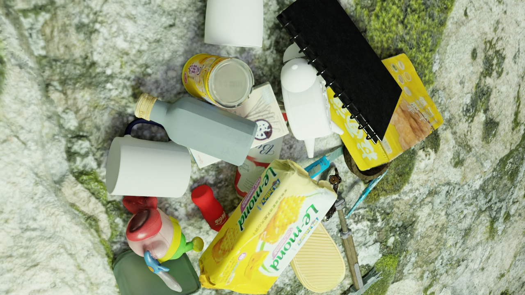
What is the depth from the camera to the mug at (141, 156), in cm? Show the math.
Edges: (106, 159), (191, 159)
Physical span parallel to the image plane ≈ 12.0 cm
Span in the image = 191 - 106 = 85 px
Focal length ≈ 380 px
Distance = focal length · physical span / span in the image = 380 · 12.0 / 85 = 53.6 cm
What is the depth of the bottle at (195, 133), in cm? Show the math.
Edges: (137, 101), (250, 146)
Physical span parallel to the image plane ≈ 16.8 cm
Span in the image = √((250 - 137)² + (146 - 101)²) = 122 px
Distance = focal length · physical span / span in the image = 380 · 16.8 / 122 = 52.3 cm
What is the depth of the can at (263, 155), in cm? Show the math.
Edges: (286, 115), (237, 194)
Physical span parallel to the image plane ≈ 15.6 cm
Span in the image = √((286 - 237)² + (194 - 115)²) = 93 px
Distance = focal length · physical span / span in the image = 380 · 15.6 / 93 = 63.7 cm
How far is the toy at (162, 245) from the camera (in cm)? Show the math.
Edges: (152, 196), (152, 294)
Physical span parallel to the image plane ≈ 14.7 cm
Span in the image = 294 - 196 = 98 px
Distance = focal length · physical span / span in the image = 380 · 14.7 / 98 = 57.0 cm
